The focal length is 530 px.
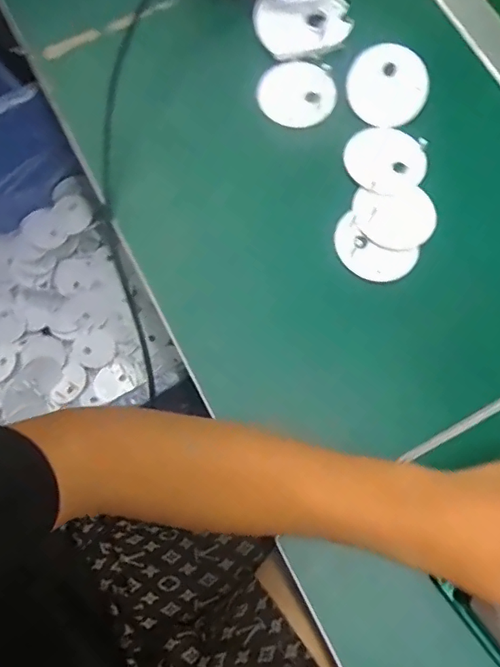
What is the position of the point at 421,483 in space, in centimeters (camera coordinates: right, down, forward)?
(9.5, 8.3, 29.2)

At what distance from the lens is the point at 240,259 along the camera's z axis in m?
0.53

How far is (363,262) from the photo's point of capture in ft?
1.34

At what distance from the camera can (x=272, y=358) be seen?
0.61m

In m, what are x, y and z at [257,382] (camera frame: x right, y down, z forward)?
(0.009, 0.057, 0.615)

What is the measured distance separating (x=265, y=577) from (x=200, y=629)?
0.07m

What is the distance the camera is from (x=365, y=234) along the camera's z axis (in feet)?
1.35

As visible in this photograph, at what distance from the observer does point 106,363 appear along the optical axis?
82.7cm

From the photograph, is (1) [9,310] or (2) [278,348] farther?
(1) [9,310]

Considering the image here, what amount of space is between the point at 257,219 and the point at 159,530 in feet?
1.04

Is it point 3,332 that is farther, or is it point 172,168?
point 3,332

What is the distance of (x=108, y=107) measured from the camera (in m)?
0.42

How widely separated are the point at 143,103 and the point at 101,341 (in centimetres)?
44.7

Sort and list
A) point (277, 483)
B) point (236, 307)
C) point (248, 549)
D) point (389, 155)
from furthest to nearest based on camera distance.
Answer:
point (236, 307)
point (248, 549)
point (389, 155)
point (277, 483)

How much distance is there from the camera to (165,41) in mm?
459

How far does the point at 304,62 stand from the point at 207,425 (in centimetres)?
31.9

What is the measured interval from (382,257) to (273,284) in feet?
0.56

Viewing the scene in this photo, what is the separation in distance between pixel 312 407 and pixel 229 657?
0.29m

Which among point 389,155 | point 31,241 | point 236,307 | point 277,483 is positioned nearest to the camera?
point 277,483

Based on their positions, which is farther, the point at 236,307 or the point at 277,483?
the point at 236,307

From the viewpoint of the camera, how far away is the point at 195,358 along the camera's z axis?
572 mm

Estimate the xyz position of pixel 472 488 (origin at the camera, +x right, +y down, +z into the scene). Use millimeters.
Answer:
(120, 83, 285)

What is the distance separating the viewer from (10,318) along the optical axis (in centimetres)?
81.2
